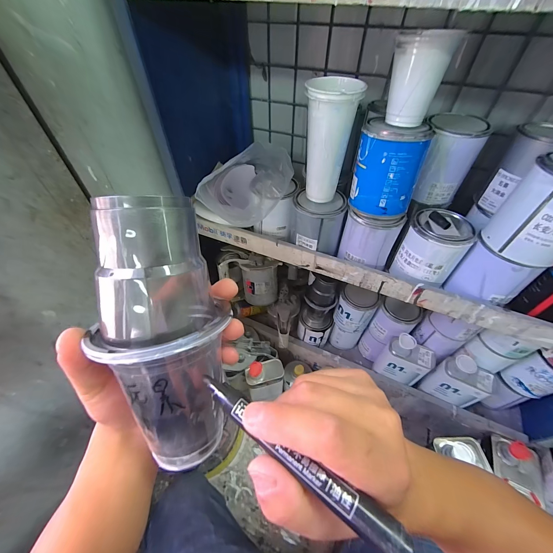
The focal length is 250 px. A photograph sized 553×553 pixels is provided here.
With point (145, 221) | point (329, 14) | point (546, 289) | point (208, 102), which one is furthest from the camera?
point (208, 102)

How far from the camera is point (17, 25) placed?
0.28m

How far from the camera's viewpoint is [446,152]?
42.4cm

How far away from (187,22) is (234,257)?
498 mm

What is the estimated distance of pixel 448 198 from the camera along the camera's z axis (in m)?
0.49

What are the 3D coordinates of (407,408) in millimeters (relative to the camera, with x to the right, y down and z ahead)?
(403, 405, 775)

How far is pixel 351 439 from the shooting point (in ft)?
0.37

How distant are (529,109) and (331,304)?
550 millimetres

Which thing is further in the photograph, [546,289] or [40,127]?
[546,289]

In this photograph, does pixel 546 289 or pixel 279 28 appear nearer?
pixel 546 289

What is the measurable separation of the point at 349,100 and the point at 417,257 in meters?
0.29

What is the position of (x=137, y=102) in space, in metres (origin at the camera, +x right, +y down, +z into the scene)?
(-0.233, -0.290, 0.422)

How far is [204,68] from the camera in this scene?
554 millimetres

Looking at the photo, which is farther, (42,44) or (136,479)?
(42,44)

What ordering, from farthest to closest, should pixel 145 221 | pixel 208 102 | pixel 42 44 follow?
pixel 208 102 > pixel 42 44 > pixel 145 221

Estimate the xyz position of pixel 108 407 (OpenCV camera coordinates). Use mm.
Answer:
(-127, 100, 191)

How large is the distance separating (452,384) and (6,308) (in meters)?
0.93

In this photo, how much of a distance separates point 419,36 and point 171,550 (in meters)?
0.88

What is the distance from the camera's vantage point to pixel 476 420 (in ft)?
2.27

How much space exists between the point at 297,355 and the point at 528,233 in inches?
27.55

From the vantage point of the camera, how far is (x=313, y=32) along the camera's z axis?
49.7 cm

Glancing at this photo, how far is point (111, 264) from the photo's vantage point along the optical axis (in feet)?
0.49

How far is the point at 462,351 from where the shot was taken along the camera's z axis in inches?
26.86
